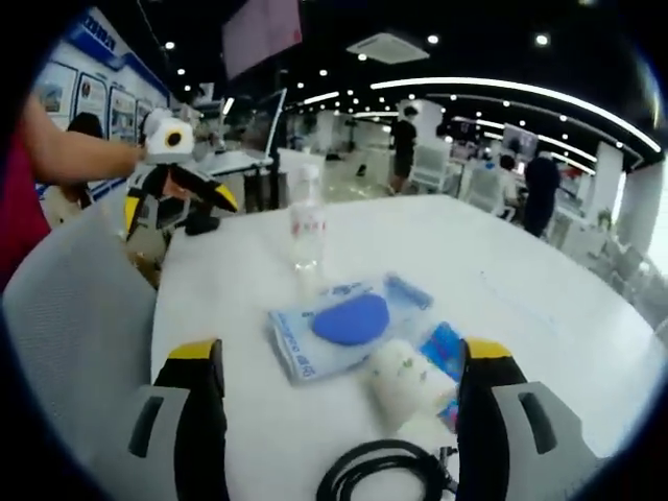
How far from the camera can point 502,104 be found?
10.733 feet

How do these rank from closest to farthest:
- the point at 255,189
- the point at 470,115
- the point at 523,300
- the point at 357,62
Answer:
the point at 523,300 < the point at 255,189 < the point at 357,62 < the point at 470,115

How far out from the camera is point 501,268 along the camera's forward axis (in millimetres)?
433

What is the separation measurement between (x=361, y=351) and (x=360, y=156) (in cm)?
534.9

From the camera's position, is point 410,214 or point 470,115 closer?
point 410,214

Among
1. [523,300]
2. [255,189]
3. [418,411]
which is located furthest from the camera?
[255,189]

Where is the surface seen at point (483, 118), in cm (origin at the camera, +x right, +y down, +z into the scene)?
(356.0, -314.1, 388.4)

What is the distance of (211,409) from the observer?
0.174ft

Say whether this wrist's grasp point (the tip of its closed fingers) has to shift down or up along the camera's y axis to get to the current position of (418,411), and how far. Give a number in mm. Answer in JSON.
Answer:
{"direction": "down", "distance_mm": 73}

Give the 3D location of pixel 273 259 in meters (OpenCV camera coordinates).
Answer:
(-0.125, 0.025, 0.414)

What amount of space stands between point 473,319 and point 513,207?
2558mm

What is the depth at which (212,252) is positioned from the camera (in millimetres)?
419

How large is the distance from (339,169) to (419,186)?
256.3 centimetres

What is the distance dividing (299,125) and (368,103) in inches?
71.84

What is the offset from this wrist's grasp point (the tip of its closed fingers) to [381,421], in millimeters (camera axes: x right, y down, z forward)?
(31, 116, 36)

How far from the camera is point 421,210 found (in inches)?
30.27

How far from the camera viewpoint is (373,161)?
181.36 inches

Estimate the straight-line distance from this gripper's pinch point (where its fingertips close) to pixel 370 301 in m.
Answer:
0.187

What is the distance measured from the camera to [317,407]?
0.176m

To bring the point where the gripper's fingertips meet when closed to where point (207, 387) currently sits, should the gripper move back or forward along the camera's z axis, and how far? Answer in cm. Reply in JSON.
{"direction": "back", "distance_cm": 6.7}

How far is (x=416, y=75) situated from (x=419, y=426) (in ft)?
16.664

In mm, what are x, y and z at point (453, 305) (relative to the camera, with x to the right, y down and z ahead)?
(190, 98, 322)

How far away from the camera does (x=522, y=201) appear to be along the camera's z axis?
73.31 inches

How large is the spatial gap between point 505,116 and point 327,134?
4562mm

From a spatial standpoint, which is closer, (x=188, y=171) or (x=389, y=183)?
(x=188, y=171)

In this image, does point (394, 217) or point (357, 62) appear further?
point (357, 62)

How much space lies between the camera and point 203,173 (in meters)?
0.275
